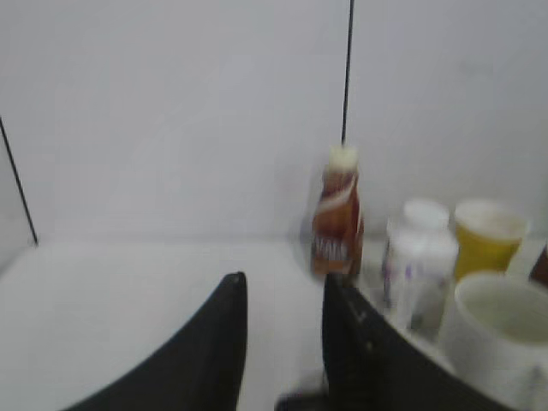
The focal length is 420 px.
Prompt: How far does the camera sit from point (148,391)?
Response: 6.5 cm.

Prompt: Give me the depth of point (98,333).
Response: 39.9 cm.

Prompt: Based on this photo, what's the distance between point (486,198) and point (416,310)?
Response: 22.0 cm.

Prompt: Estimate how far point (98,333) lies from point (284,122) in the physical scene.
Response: 28.5 cm.

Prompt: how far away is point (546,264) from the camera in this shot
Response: 38.7 cm.

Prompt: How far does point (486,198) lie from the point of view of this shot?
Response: 53.6 cm.

